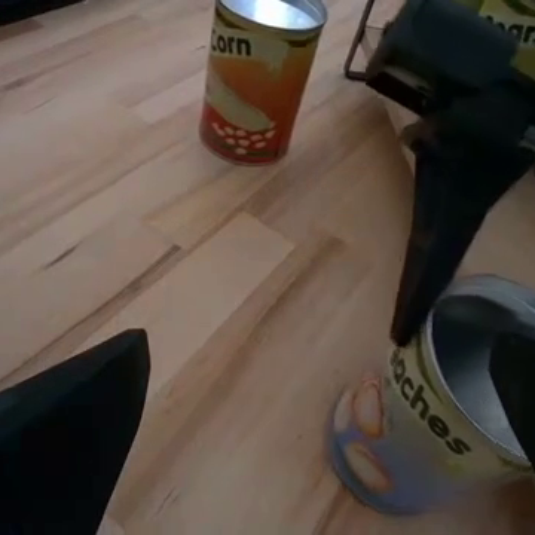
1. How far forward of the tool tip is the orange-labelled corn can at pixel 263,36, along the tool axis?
0.200 m
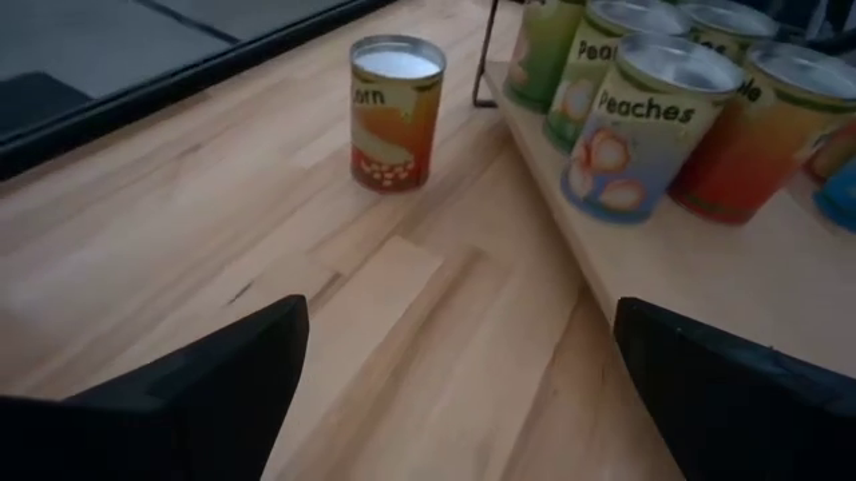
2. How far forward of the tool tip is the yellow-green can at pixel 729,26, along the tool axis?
0.224 m
